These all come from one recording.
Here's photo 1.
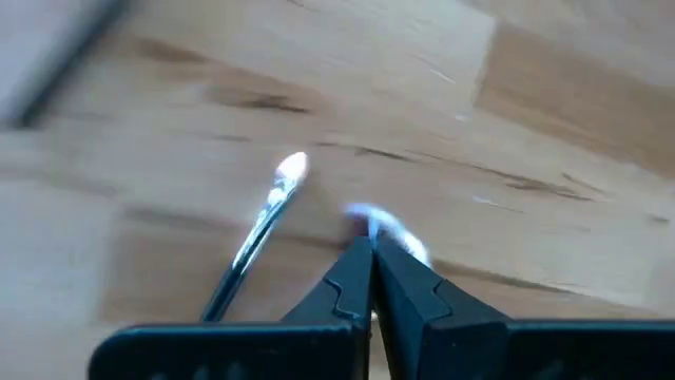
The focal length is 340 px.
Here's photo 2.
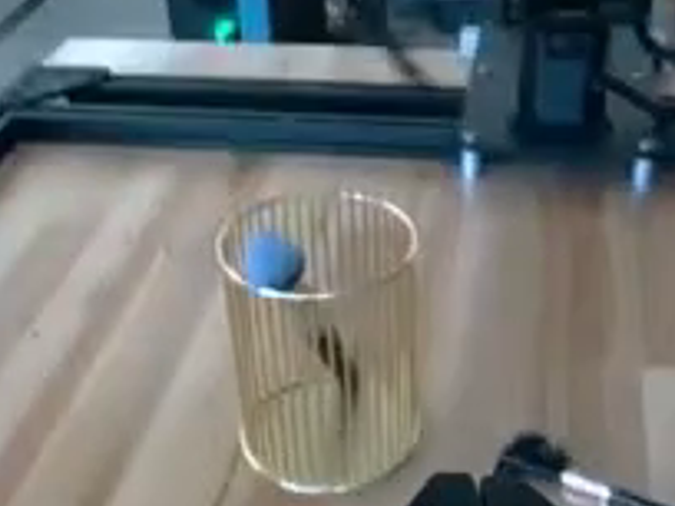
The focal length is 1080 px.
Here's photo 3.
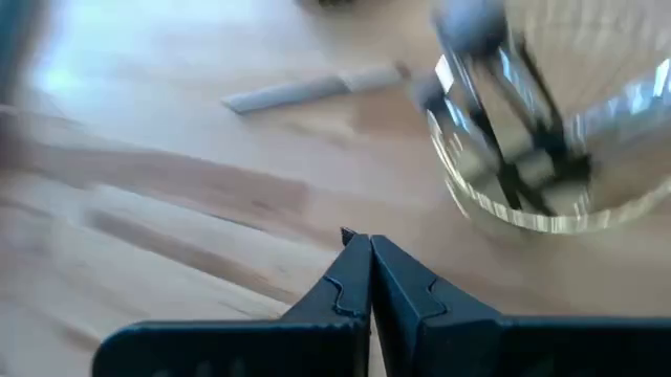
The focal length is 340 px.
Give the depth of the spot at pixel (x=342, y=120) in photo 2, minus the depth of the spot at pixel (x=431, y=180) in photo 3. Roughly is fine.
0.50 m
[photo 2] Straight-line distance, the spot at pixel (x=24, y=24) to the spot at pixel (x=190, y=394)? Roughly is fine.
2.93 m
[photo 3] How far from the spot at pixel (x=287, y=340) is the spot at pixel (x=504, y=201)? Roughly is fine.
0.19 m
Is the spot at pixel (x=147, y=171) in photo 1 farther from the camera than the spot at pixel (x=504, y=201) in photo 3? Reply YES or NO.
NO
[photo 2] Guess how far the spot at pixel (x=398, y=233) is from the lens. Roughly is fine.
0.45 m
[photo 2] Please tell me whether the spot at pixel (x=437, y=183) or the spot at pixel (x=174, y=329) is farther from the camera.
the spot at pixel (x=437, y=183)
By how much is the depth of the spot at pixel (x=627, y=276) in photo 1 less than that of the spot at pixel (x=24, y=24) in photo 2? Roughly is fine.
3.08 m
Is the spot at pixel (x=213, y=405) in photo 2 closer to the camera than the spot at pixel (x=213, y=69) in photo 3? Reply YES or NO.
NO
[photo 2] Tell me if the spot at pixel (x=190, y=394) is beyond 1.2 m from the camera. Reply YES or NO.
NO
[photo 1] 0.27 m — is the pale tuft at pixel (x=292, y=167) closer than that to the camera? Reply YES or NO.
YES
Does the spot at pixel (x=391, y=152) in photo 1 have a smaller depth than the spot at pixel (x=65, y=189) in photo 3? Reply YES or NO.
YES
